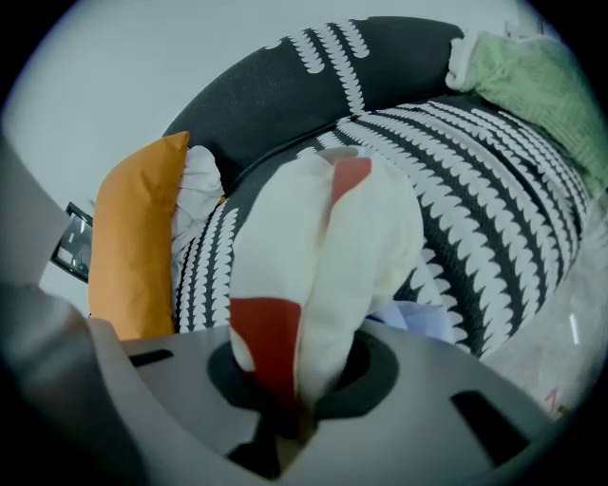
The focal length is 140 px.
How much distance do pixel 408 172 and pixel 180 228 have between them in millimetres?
470

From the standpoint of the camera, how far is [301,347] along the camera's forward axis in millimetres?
59

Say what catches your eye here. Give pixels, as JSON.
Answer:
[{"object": "green blanket", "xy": [532, 85]}]

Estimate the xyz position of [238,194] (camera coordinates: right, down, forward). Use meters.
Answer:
(-0.165, -0.116, 0.334)

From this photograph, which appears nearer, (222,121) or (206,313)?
(206,313)

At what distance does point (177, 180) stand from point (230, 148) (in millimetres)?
173

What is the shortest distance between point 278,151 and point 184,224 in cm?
31.8

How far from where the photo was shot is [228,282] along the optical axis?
0.652ft

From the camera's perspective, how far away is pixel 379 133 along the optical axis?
0.659 feet

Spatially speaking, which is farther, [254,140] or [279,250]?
[254,140]

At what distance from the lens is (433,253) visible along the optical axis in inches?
3.61

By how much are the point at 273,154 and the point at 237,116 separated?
142 mm

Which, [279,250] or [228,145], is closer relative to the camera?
[279,250]

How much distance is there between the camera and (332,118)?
30.1cm

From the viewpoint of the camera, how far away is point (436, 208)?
0.10 metres

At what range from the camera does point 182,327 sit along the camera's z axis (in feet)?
0.69

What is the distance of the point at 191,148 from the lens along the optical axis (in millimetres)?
288

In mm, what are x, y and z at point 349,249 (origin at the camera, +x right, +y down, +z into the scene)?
(20, 4, 63)
